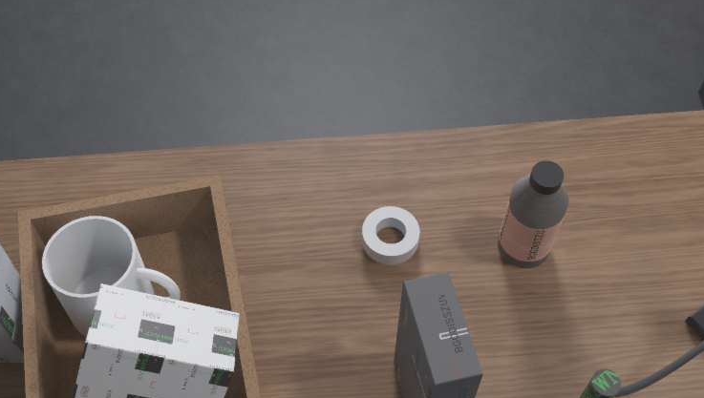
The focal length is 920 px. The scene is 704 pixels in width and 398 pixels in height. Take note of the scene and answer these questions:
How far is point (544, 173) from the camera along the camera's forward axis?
861 millimetres

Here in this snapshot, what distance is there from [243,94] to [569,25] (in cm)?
86.5

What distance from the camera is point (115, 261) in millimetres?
941

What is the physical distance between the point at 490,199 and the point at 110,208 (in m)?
0.401

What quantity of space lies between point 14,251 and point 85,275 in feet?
0.293

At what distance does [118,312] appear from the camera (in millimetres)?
770

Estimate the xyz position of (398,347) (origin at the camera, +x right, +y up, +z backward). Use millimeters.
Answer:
(43, -137, -850)

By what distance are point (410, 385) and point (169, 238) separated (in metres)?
0.312

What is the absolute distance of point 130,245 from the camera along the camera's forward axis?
35.01 inches

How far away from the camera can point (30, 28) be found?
2384 mm

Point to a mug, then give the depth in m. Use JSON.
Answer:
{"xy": [95, 263], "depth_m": 0.937}

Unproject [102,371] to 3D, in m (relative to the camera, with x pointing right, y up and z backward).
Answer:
(-0.205, -0.142, -0.758)

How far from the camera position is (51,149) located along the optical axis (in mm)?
2180

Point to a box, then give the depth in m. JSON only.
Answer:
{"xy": [158, 355], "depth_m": 0.750}

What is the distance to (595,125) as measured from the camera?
1060 mm

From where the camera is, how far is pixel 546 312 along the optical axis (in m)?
0.934

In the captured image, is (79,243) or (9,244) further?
(9,244)

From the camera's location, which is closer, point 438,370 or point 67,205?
point 438,370

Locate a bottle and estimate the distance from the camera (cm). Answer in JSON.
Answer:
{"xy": [533, 216], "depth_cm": 87.9}

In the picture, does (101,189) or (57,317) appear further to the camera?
(101,189)
